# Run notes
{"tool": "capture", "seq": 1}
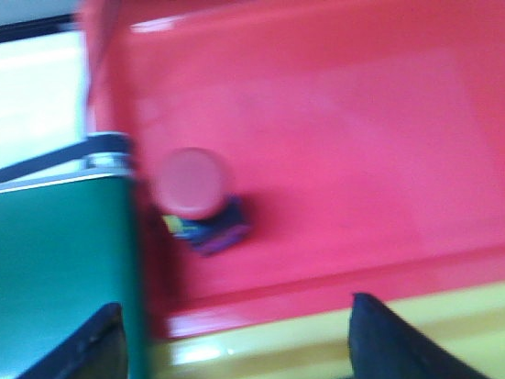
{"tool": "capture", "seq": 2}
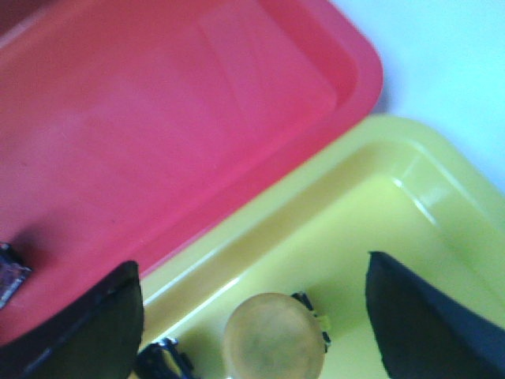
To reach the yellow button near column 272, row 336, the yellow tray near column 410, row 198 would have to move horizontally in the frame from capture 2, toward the left.
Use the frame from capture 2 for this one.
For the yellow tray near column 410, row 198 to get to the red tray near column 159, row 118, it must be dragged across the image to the left.
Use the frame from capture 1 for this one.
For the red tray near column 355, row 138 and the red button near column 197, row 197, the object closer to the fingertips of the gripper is the red button.
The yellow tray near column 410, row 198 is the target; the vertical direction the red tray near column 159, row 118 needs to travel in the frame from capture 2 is down.
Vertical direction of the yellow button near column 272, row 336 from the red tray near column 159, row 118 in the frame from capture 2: down
